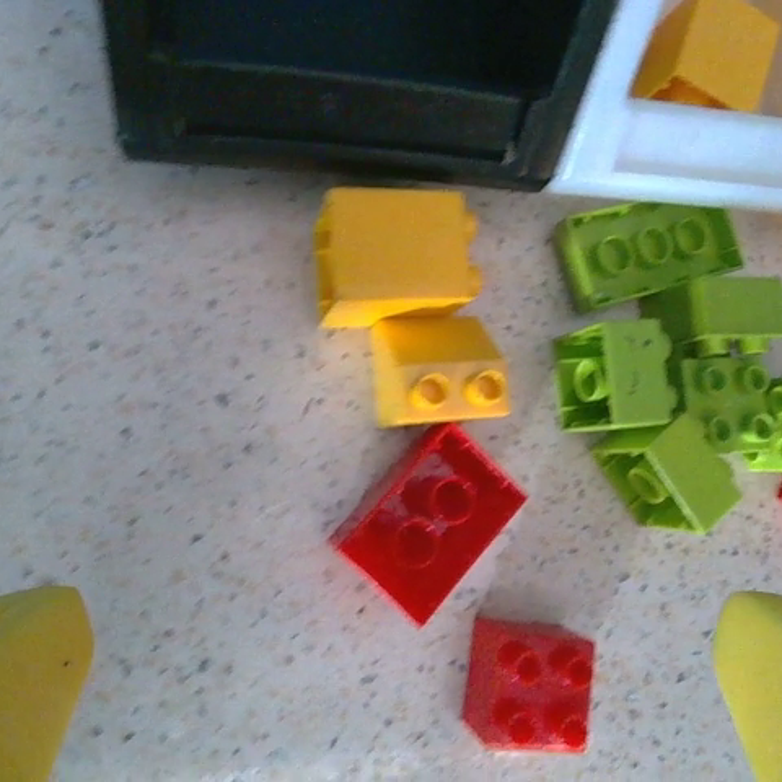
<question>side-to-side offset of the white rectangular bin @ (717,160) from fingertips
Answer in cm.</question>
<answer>right 9.6 cm</answer>
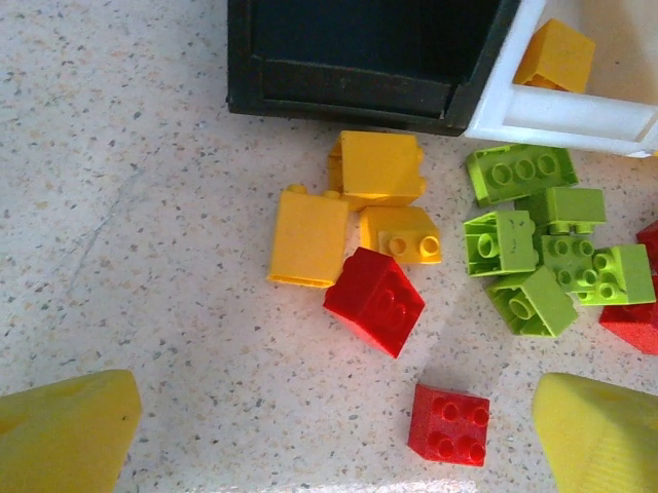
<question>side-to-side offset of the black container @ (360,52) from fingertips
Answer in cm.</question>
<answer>right 1.3 cm</answer>
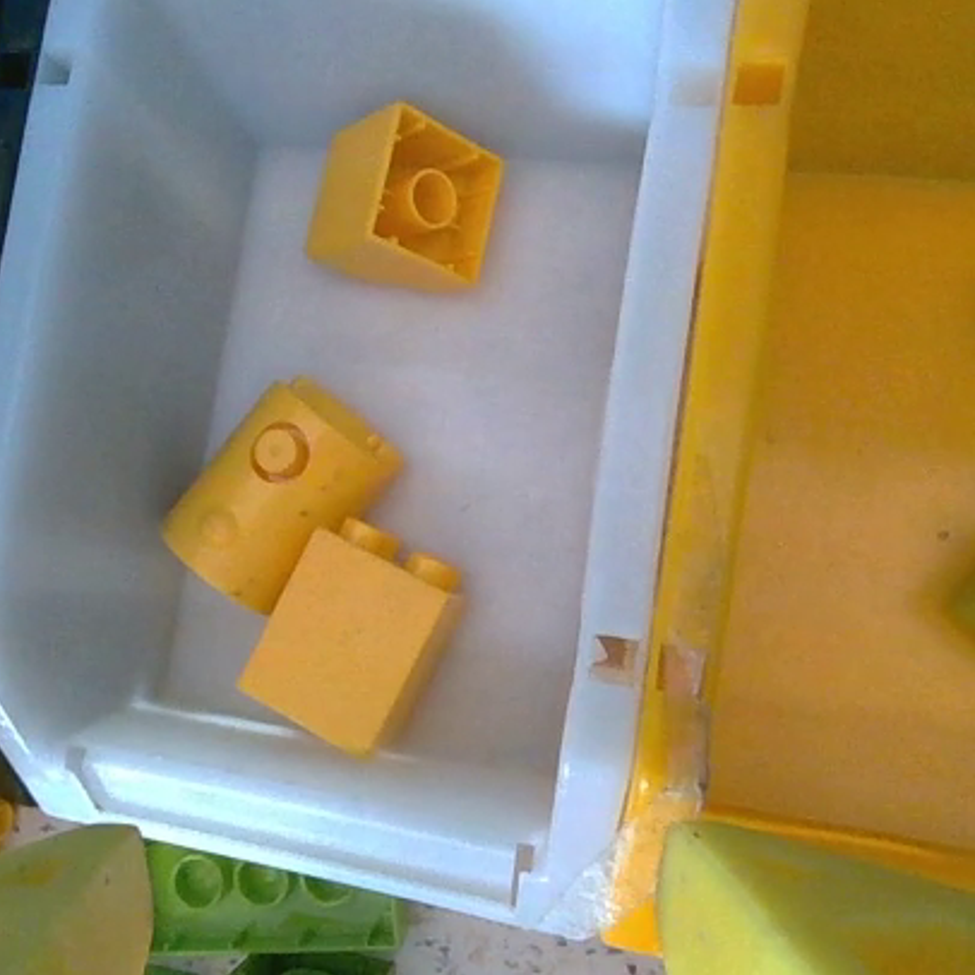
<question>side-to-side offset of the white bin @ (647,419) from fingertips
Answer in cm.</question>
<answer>right 3.7 cm</answer>
